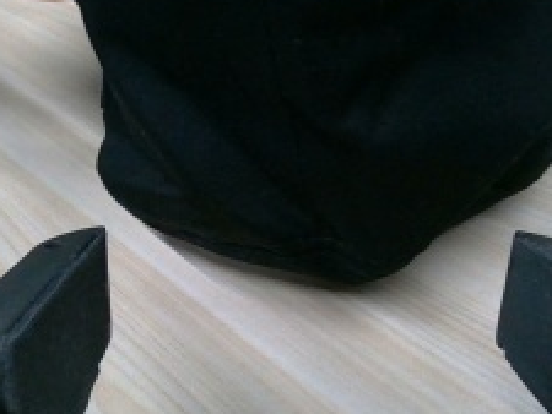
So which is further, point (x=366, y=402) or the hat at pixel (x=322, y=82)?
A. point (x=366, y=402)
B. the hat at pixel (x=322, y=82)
A

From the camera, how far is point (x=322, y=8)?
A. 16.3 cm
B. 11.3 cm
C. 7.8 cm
B

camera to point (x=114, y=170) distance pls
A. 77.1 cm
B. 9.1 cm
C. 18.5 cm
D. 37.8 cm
C

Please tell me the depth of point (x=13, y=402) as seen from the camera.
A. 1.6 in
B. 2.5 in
B

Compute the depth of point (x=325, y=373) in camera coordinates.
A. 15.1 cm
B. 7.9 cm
A

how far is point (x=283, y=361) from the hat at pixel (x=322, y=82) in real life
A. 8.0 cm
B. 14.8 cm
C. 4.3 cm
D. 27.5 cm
A

